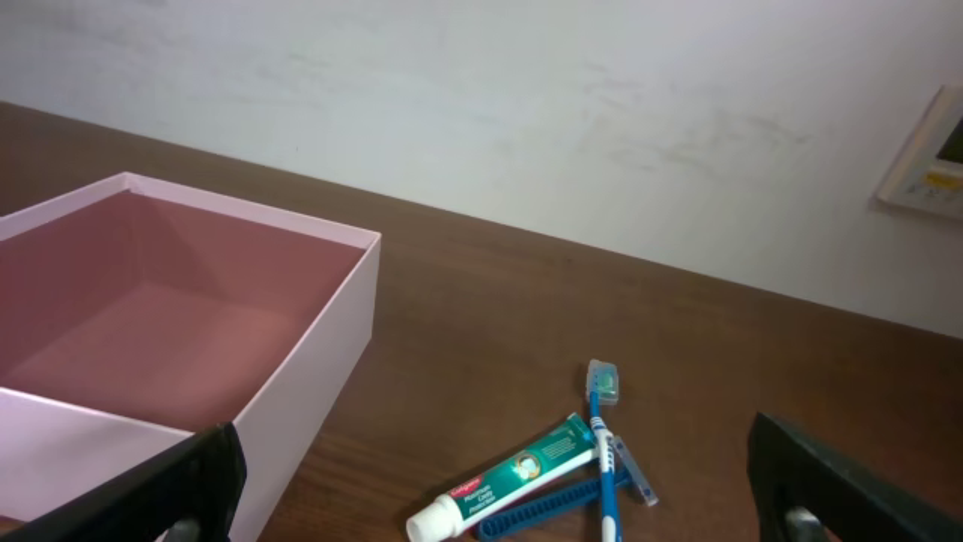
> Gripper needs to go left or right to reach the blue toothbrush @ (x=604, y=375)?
right
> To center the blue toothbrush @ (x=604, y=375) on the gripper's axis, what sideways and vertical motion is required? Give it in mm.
right by 96 mm, then down by 160 mm
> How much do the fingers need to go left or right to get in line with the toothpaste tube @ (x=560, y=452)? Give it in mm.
right by 51 mm
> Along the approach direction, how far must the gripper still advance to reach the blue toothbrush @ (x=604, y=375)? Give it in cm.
approximately 23.8 cm
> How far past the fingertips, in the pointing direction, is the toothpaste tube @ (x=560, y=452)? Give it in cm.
approximately 15.9 cm
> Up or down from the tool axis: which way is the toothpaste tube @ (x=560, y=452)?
down
